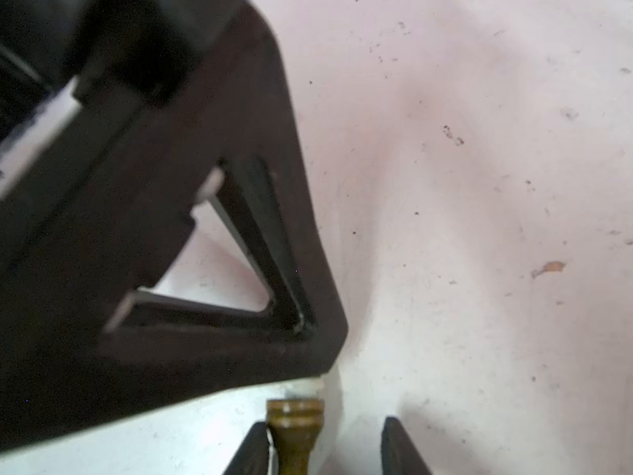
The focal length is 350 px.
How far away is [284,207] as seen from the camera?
6.9cm

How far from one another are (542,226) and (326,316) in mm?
83

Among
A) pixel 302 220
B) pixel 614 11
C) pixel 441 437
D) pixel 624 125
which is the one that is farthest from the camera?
pixel 614 11

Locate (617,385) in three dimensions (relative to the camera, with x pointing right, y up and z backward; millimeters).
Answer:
(83, -38, -92)

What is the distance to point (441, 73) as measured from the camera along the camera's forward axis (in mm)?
158

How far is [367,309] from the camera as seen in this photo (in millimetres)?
116

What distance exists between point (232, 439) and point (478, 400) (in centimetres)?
7.4

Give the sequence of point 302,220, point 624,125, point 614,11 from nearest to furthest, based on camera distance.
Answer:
point 302,220 → point 624,125 → point 614,11

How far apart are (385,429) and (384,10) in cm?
19.1

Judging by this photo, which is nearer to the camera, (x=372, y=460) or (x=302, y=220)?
(x=302, y=220)

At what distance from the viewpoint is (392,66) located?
167 mm

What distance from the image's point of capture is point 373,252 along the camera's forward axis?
12.5 cm

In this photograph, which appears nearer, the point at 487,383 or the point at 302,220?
the point at 302,220

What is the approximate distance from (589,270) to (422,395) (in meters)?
0.07

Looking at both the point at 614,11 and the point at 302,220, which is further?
the point at 614,11

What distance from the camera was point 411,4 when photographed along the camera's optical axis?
185 millimetres

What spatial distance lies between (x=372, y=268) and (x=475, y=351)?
41mm

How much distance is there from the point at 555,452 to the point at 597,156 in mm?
97

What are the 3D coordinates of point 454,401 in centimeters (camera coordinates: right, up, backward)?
(4.0, -4.4, -9.9)

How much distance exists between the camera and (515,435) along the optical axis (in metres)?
0.09

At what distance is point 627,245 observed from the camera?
0.356 ft

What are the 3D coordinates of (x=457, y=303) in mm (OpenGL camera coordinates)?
(46, -20, -111)

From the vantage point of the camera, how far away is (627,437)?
0.286ft
